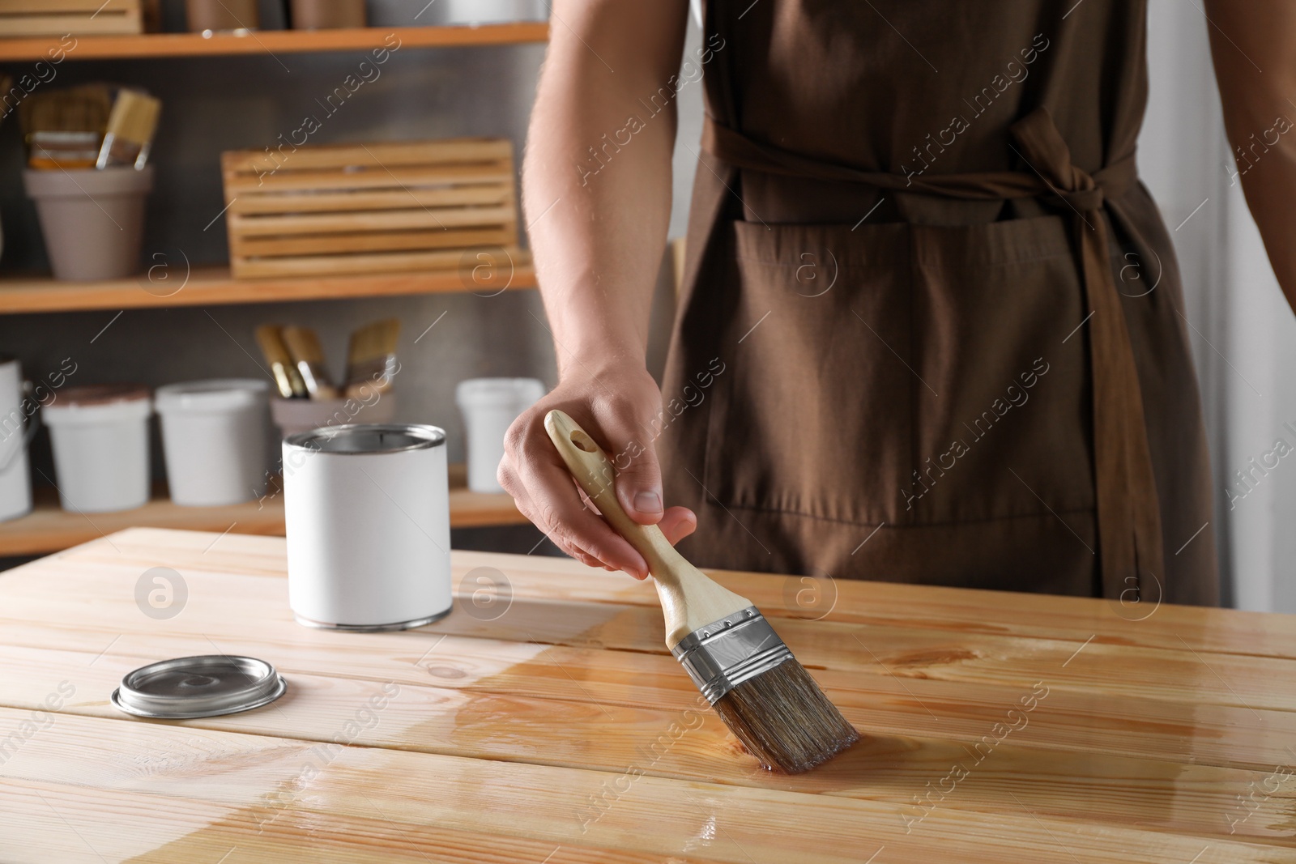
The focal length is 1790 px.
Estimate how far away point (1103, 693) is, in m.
0.990
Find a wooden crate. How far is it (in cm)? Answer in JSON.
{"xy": [371, 206], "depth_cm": 184.7}
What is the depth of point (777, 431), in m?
1.274
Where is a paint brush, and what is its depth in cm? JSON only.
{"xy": [718, 634], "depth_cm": 94.9}
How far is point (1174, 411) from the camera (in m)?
1.295
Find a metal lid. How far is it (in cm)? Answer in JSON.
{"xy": [198, 687], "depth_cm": 99.2}
